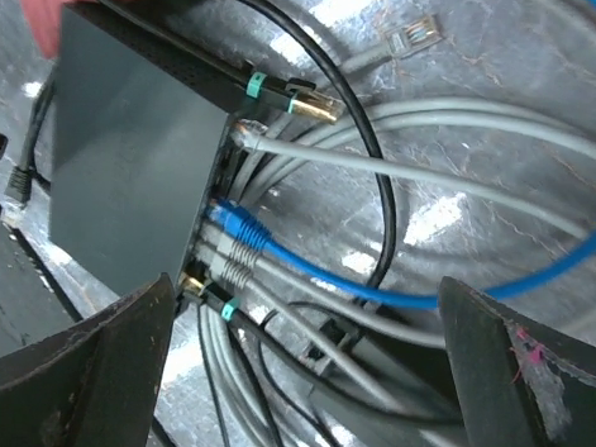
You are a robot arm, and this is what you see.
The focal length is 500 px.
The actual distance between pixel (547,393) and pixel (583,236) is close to 16.1 cm.
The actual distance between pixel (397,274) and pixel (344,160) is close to 7.5 cm.
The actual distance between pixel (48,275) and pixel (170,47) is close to 22.8 cm.
